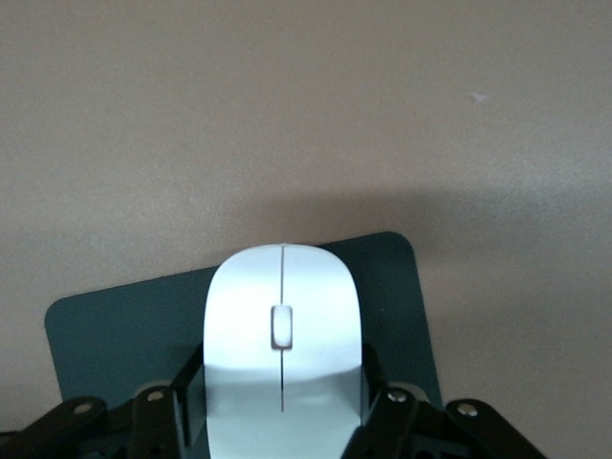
the surface at [185, 217] z distance from camera	0.159 meters.
the surface at [324, 128] distance from viewpoint	0.158 meters.
3D dist the surface at [507, 244] to the surface at [432, 80]	0.077 meters.
the surface at [507, 244] z-depth	0.160 meters.
sensor-to-surface at [432, 80] distance	0.158 meters.
estimated depth of the surface at [352, 389]	0.133 meters.
